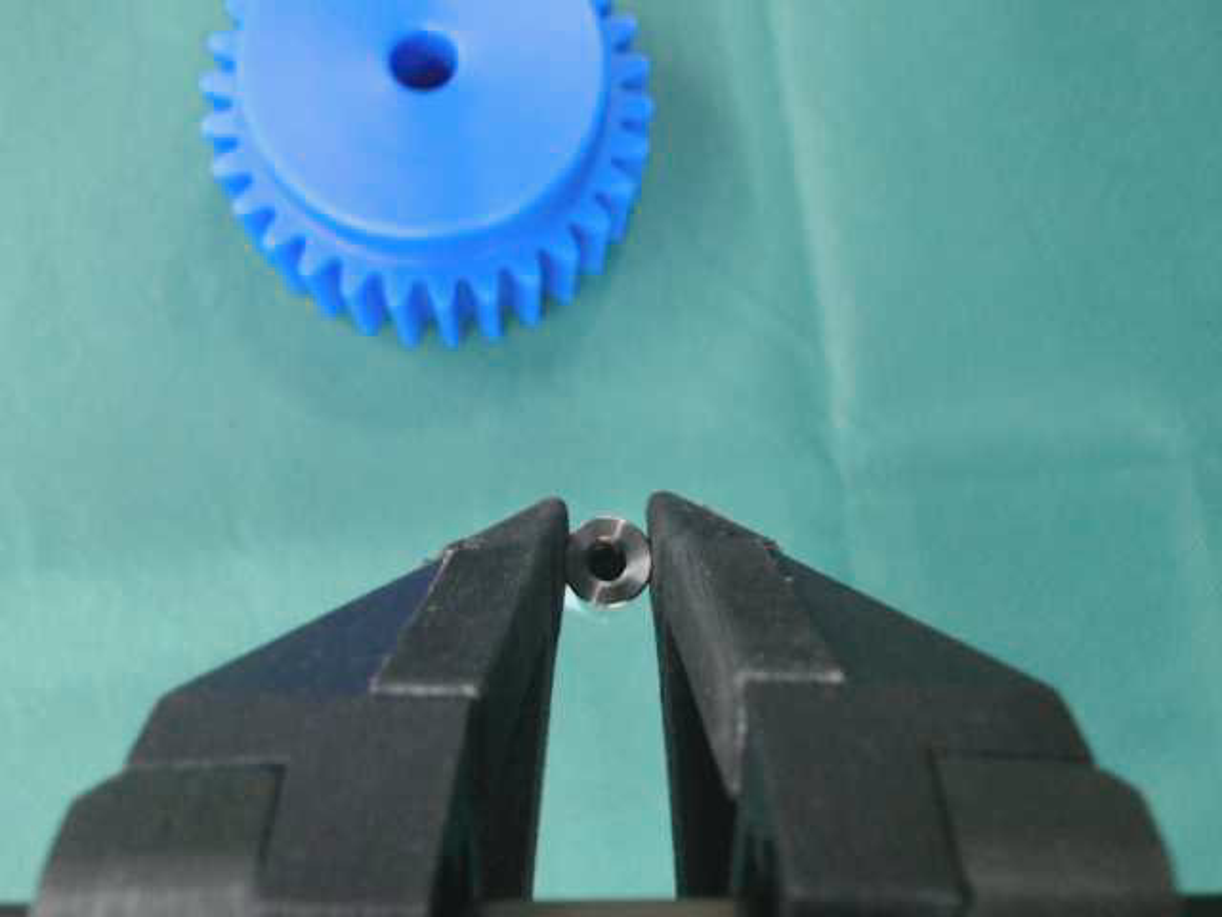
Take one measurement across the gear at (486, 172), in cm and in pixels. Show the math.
Physical size ≈ 8.1 cm
Endpoints: (214, 172), (642, 172)
Apparent size = 642 − 214 = 428 px
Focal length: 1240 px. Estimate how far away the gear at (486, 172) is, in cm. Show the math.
Distance = focal length × physical size ÷ apparent size = 1240 × 8.1 ÷ 428 = 23.5 cm
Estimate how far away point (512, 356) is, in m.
0.260
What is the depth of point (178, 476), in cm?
25.5
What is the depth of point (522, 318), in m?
0.257
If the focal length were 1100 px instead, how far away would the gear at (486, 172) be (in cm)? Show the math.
Distance = focal length × physical size ÷ apparent size = 1100 × 8.1 ÷ 428 = 20.8 cm
